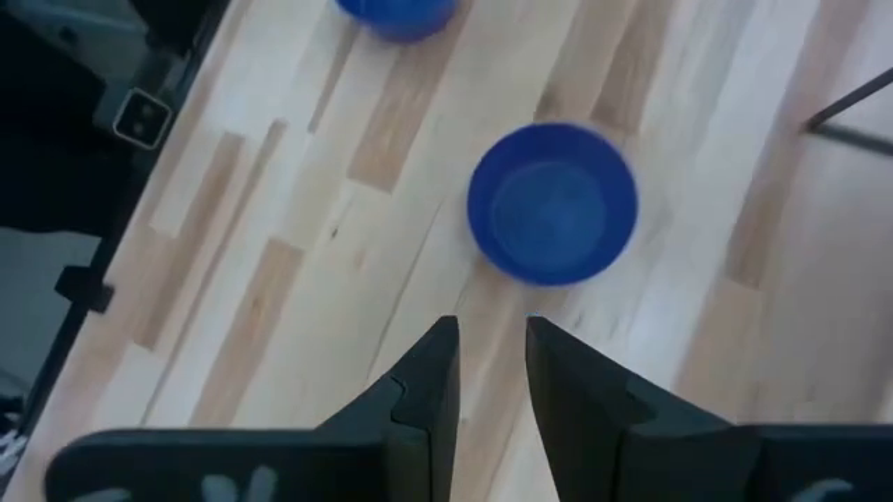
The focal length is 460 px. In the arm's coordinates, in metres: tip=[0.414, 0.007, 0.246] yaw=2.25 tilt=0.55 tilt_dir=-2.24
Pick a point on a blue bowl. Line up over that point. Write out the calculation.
Blue bowl: pixel (553, 202)
Where the gripper would land: (506, 332)
Offset right in the image ≈ 0.040 m
Offset up in the image ≈ 0.102 m
Image right, in the arm's axes = (cos(yaw), sin(yaw)) = (cos(2.25), sin(2.25)) = (-0.628, 0.778)
Image up, in the arm's axes = (-sin(yaw), cos(yaw)) = (-0.778, -0.628)
Move = offset right × image right + offset up × image up = 0.040 × (-0.628, 0.778) + 0.102 × (-0.778, -0.628) = (-0.104, -0.033) m
Target = tip + move = (0.414, 0.007) + (-0.104, -0.033) = (0.310, -0.026) m
Length of the move = √((-0.104)² + (-0.033)²) = 0.109 m
Lined up already (within 0.02 m)? 0.109 ≥ 0.02, so no
